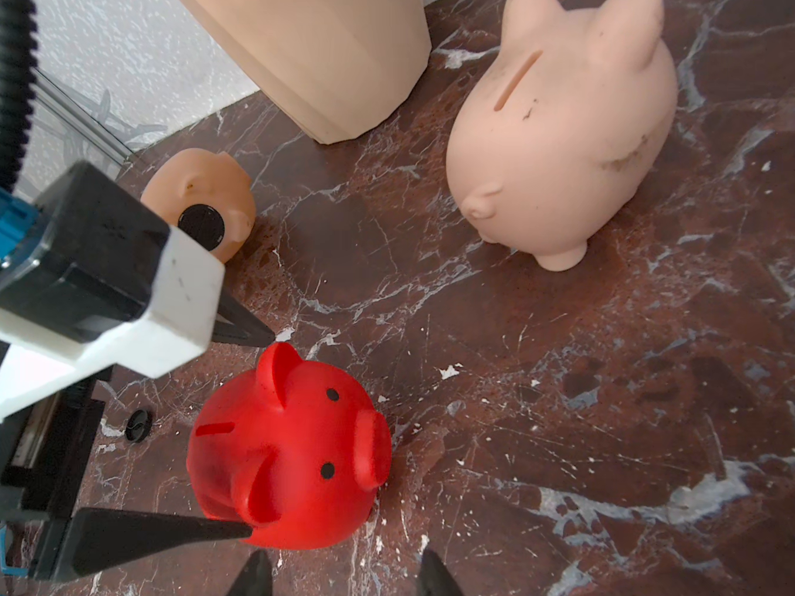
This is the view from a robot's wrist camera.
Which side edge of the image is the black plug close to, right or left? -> left
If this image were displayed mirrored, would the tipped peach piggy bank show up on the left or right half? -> right
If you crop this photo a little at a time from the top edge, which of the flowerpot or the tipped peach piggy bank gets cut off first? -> the flowerpot
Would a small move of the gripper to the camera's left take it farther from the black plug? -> no
